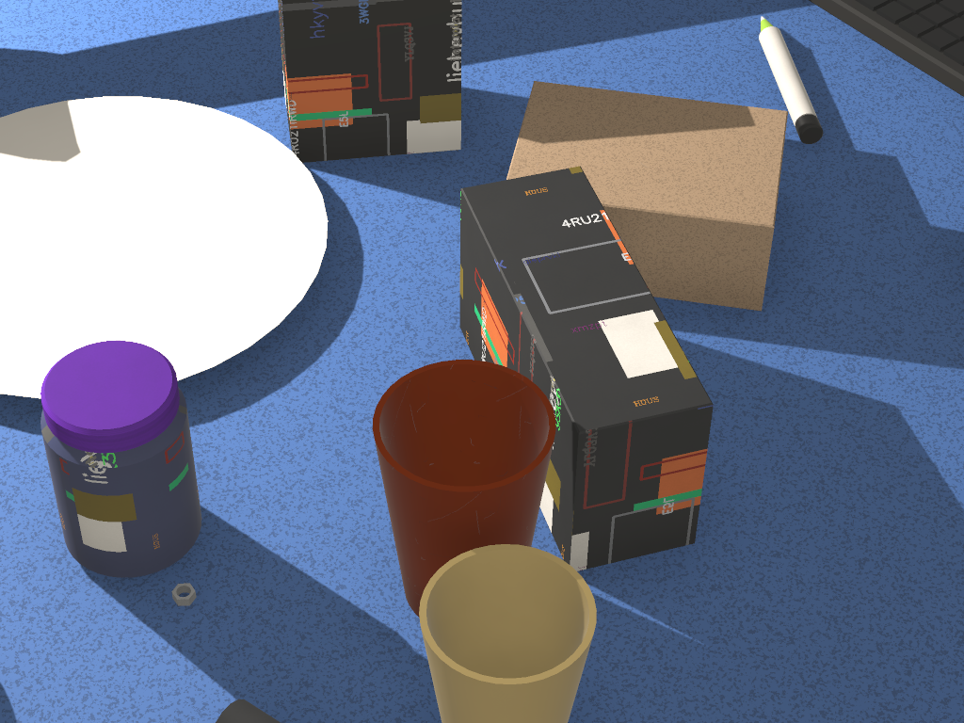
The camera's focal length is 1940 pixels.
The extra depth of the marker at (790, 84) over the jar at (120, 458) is 328 mm.
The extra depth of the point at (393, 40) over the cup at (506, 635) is 246 mm.
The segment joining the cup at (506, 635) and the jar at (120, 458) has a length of 189 mm.
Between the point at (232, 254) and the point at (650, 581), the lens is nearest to the point at (650, 581).
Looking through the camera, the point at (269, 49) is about 1238 mm away.
